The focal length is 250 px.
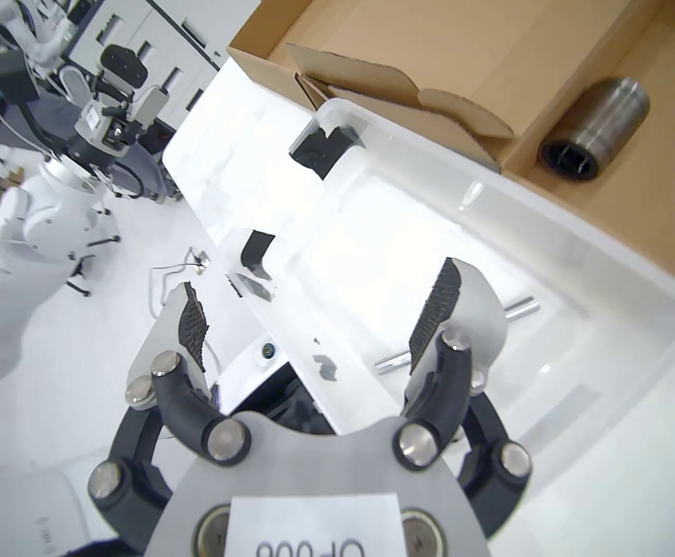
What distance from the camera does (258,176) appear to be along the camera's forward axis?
1.313 feet

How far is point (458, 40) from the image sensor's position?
21.0 cm

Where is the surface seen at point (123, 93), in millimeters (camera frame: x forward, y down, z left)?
(321, -233, 278)

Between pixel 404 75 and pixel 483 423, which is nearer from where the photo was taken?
pixel 483 423

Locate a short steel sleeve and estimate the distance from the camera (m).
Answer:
(592,128), 0.172 m

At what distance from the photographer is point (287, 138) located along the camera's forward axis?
38.5cm

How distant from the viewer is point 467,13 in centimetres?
21.1

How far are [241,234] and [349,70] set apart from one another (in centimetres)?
19.3

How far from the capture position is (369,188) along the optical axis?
1.001 ft

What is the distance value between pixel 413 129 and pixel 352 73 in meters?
0.07

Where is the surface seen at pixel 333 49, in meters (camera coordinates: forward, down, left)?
(0.291, -0.259, -0.006)

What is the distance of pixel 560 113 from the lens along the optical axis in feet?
0.61

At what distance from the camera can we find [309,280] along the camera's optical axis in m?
0.32

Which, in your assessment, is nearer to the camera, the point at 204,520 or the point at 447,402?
the point at 204,520

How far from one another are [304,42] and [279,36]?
2.66 inches

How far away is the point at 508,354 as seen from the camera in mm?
212

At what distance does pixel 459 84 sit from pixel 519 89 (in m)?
0.05

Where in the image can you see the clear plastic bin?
(368, 248)

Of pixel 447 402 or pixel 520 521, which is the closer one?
pixel 447 402
